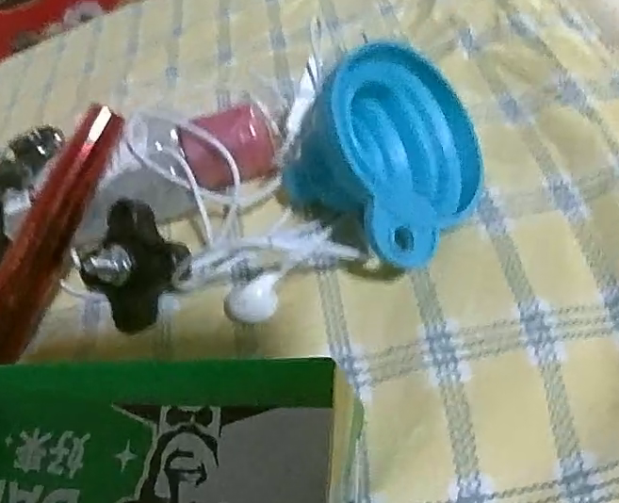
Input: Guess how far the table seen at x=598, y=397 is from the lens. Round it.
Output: around 14 centimeters
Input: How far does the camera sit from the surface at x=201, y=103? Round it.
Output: around 26 centimeters
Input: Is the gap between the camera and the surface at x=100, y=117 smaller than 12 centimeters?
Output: no
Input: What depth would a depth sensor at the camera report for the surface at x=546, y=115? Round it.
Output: around 21 centimeters
